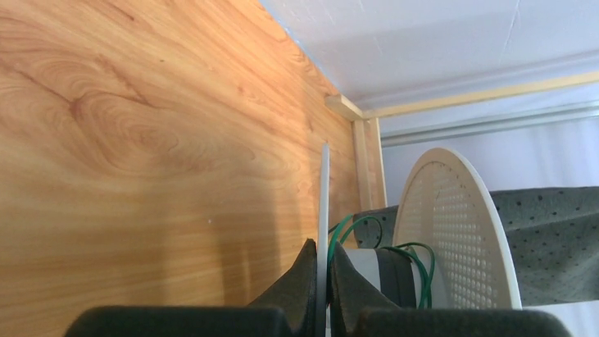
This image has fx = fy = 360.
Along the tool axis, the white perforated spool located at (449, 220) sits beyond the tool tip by 0.02m.
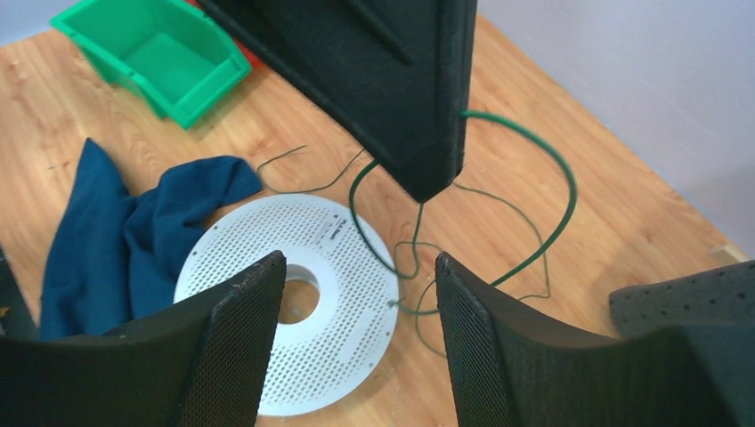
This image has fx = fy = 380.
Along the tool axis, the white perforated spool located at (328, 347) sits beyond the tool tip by 0.04m.
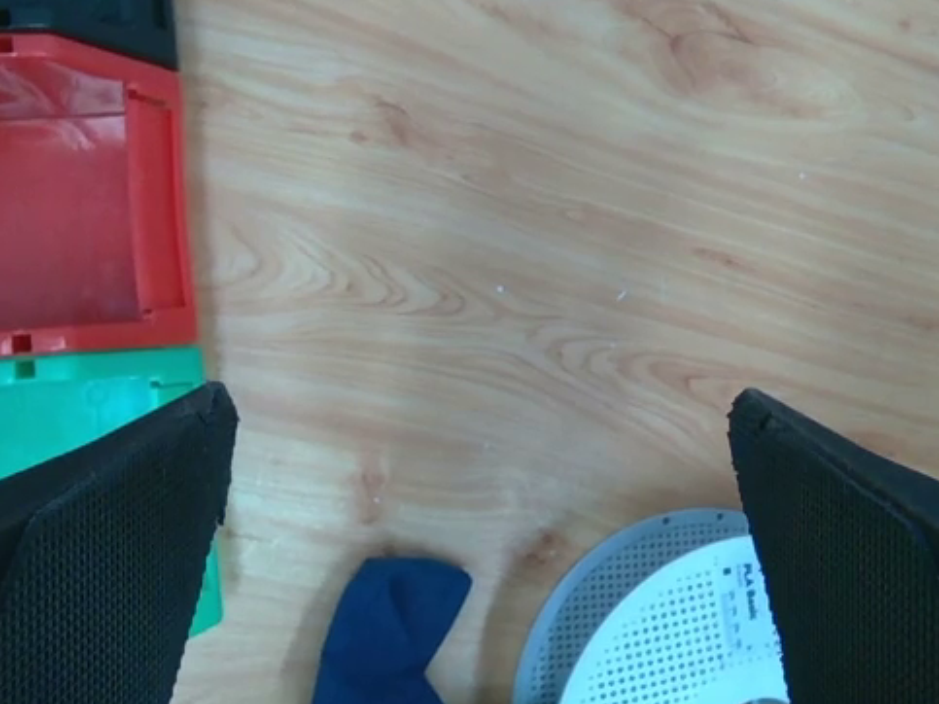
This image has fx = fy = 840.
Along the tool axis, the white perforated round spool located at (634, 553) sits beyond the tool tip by 0.09m.
